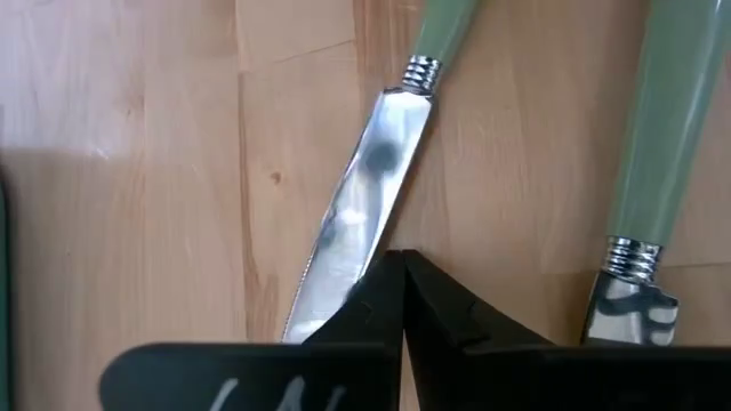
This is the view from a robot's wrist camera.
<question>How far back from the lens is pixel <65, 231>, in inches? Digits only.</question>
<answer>6.2</answer>
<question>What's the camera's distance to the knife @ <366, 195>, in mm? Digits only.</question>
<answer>109</answer>
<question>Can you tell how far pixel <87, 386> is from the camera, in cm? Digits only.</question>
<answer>14.5</answer>
